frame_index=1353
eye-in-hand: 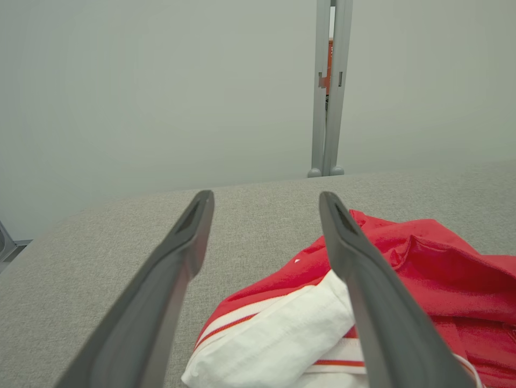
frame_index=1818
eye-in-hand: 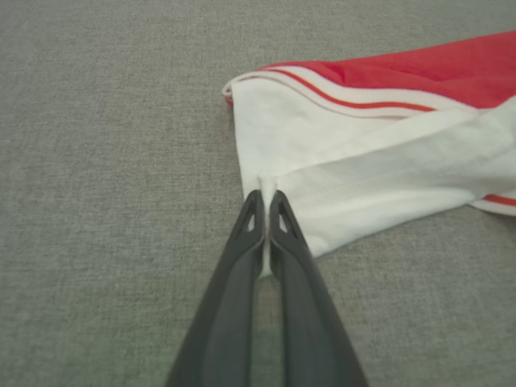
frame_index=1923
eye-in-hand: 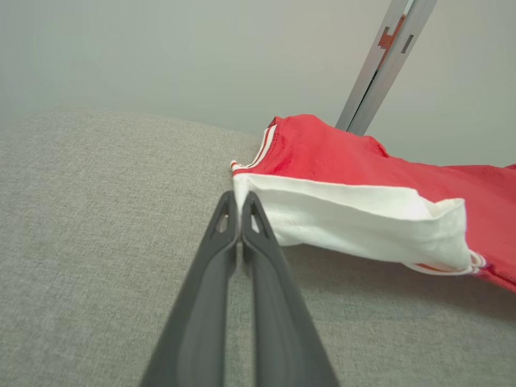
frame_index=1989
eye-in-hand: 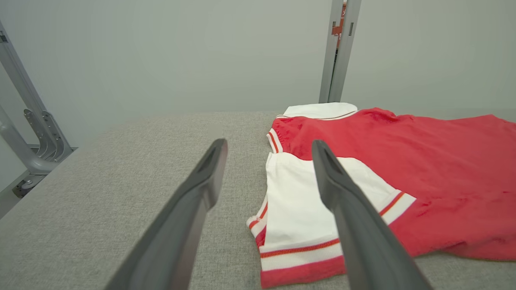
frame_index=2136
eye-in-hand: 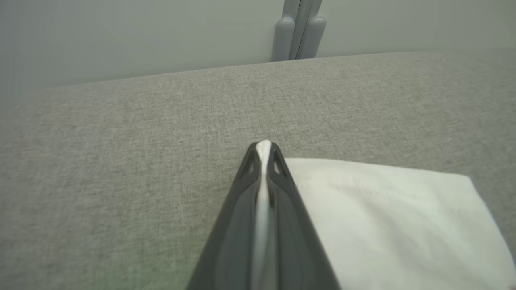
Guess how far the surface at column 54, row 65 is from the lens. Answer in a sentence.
The scene depth at the surface at column 54, row 65 is 12.2 inches.
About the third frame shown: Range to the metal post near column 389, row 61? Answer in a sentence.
The photo places the metal post near column 389, row 61 at a depth of 21.7 inches.
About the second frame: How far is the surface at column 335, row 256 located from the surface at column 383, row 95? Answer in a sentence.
The actual distance between the surface at column 335, row 256 and the surface at column 383, row 95 is close to 3.1 inches.
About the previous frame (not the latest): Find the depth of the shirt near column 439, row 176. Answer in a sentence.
Relative to the camera, the shirt near column 439, row 176 sits at a depth of 9.5 inches.
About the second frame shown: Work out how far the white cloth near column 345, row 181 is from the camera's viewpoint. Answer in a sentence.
The camera is separated from the white cloth near column 345, row 181 by 4.2 inches.
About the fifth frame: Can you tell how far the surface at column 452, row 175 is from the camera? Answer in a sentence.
The surface at column 452, row 175 appears at a camera distance of 4.2 inches.
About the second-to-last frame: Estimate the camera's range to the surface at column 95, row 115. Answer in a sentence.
The surface at column 95, row 115 is at a depth of 29.7 inches.
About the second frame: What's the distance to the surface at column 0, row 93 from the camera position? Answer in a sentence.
The depth of the surface at column 0, row 93 is 5.4 inches.
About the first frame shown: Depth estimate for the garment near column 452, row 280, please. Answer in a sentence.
The distance between the lens and the garment near column 452, row 280 is 8.2 inches.
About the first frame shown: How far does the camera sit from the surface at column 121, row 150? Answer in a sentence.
The surface at column 121, row 150 appears at a camera distance of 27.6 inches.
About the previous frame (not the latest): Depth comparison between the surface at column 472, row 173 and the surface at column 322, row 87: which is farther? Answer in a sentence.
Of the surface at column 472, row 173 and the surface at column 322, row 87, the one with the larger depth is the surface at column 322, row 87.
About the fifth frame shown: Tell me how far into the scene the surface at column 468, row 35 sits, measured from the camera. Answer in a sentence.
The distance from the camera to the surface at column 468, row 35 is 18.7 inches.
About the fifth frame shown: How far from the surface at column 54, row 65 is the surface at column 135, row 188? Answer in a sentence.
The distance separating the surface at column 135, row 188 and the surface at column 54, row 65 is roughly 15.1 inches.
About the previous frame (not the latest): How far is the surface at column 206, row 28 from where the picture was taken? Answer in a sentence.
By my estimate, the surface at column 206, row 28 is 23.0 inches from the camera.
